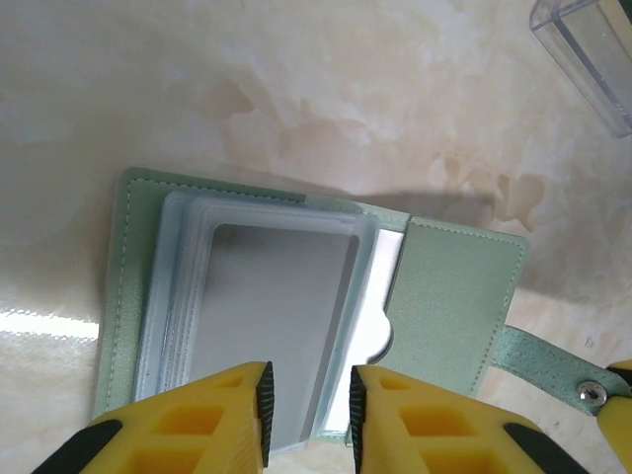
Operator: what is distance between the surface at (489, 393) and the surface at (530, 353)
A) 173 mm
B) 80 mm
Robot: B)
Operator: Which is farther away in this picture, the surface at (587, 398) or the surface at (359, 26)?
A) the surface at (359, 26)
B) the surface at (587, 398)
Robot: B)
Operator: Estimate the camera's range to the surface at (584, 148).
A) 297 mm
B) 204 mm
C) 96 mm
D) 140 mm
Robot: B)
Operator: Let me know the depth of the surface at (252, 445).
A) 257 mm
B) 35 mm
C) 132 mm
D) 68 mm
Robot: D)
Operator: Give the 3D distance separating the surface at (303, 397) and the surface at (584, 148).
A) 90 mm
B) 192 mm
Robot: B)
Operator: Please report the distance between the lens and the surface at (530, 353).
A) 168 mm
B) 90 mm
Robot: A)
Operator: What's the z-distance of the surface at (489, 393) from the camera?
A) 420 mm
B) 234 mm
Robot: B)
